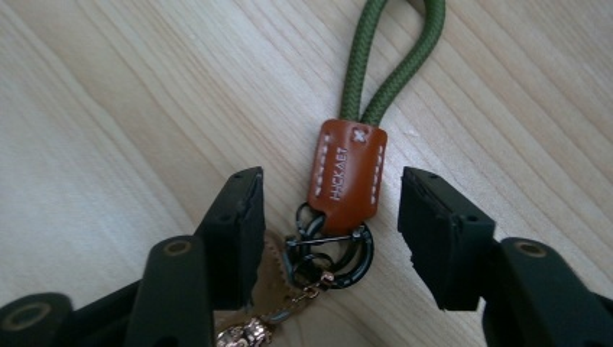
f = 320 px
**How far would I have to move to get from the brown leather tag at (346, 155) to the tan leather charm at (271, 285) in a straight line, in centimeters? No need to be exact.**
Around 5 centimeters.

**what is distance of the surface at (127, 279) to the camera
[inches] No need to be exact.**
Around 5 inches.

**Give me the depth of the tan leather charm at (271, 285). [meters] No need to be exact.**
Around 0.11 meters.

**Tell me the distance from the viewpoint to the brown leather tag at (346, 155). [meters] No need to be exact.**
Around 0.11 meters.

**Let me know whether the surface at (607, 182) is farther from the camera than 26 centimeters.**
No.

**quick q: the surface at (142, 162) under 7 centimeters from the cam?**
No.

